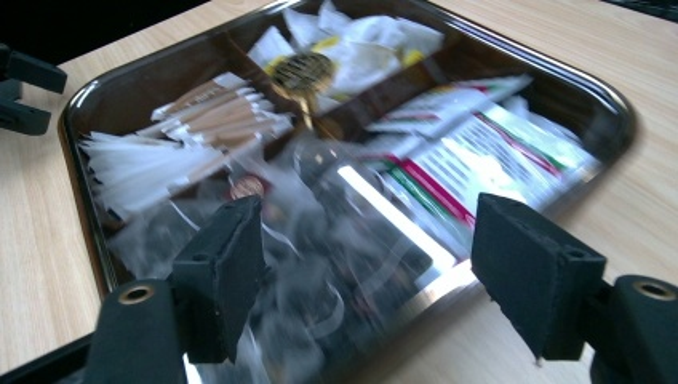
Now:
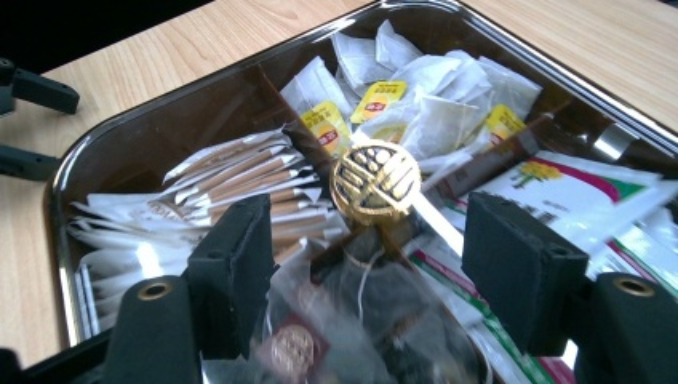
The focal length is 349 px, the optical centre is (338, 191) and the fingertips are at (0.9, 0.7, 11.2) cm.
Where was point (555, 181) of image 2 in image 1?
[450, 92]
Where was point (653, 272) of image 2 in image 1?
[508, 132]
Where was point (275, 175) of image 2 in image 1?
[240, 107]
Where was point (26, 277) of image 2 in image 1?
[37, 213]
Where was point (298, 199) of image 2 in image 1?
[256, 115]
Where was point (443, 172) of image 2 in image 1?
[365, 87]
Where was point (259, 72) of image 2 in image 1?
[227, 39]
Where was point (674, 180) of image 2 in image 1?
[527, 77]
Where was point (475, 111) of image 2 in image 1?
[391, 51]
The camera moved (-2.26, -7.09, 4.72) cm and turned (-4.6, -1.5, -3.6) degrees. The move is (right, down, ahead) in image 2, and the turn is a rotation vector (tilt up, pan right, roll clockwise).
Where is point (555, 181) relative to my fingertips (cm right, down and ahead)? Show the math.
Match in image 1: (450, 92)
Lens distortion: small
With the camera's turn undone = (450, 92) rotated by (4.6, 1.5, 3.6) degrees = (470, 68)
Shift in y = 68 − 181 = -113 px
Pixels from centre = 68 − 191 = -123 px
Depth = (focal length × move down − pixels from centre × move ahead) / shift = (349 × (-7.09) − (-123) × 4.72) / (-113) = (-2474.41 − (-580.56)) / (-113) = -1893.85 / (-113) = 16.8 cm
Right of the camera = (x − centre x) × depth / focal length = (555 − 338) × 16.8 / 349 = 10.4 cm
Down from the camera = (y − centre y) × depth / focal length = (181 − 191) × 16.8 / 349 = -0.5 cm
Offset = (right, down, depth) − fingertips = (10.4, -0.5, 16.8) − (0.9, 0.7, 11.2) = (9.5, -1.2, 5.6) cm
If I closed now, would that point be between the fingertips? no
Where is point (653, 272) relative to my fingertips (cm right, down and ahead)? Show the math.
Match in image 1: (508, 132)
Lens distortion: small
With the camera's turn undone = (508, 132) rotated by (4.6, 1.5, 3.6) degrees = (527, 113)
Shift in y = 113 − 272 = -159 px
Pixels from centre = 113 − 191 = -78 px
Depth = (focal length × move down − pixels from centre × move ahead) / shift = (349 × (-7.09) − (-78) × 4.72) / (-159) = (-2474.41 − (-368.16)) / (-159) = -2106.25 / (-159) = 13.2 cm
Right of the camera = (x − centre x) × depth / focal length = (653 − 338) × 13.2 / 349 = 11.9 cm
Down from the camera = (y − centre y) × depth / focal length = (272 − 191) × 13.2 / 349 = 3.1 cm
Offset = (right, down, depth) − fingertips = (11.9, 3.1, 13.2) − (0.9, 0.7, 11.2) = (11.0, 2.4, 2.0) cm
If I closed now, would that point be between the fingertips? no
